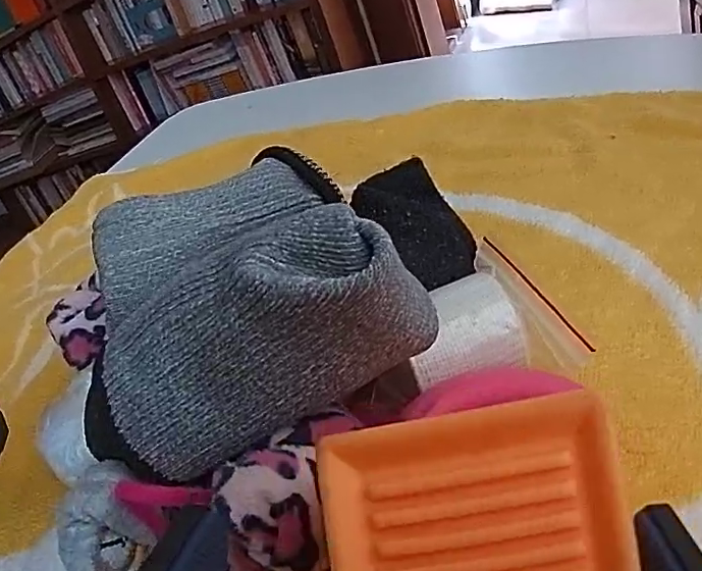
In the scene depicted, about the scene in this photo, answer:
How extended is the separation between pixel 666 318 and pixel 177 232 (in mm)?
169

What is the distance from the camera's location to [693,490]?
14.5cm

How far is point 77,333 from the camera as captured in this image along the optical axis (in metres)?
0.245

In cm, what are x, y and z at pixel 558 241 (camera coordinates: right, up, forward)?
(8.7, 2.0, 25.3)

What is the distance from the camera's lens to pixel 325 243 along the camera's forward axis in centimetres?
14.3

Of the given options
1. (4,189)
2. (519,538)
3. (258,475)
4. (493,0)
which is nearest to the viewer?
(519,538)

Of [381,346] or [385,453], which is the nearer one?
[385,453]

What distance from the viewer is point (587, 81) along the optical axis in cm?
38.6

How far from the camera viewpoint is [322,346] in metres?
0.141

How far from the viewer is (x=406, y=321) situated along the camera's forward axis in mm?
146

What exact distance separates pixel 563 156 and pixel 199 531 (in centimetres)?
27.0

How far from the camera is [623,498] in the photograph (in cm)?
9.5

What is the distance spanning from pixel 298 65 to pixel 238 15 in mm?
218

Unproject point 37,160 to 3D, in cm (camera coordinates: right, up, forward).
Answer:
(-116.1, 47.6, 207.5)

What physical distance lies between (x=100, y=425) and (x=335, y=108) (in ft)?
1.192

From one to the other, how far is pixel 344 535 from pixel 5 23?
7.456ft

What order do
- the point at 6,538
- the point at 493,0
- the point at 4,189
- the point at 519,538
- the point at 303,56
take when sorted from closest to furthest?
the point at 519,538
the point at 6,538
the point at 303,56
the point at 4,189
the point at 493,0

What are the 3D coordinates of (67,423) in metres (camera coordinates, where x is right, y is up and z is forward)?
(-0.104, -0.047, 0.207)

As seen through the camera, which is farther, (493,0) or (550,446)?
(493,0)

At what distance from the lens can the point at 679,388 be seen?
17.4 cm

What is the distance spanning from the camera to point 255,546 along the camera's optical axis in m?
0.136

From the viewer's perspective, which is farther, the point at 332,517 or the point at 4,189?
the point at 4,189
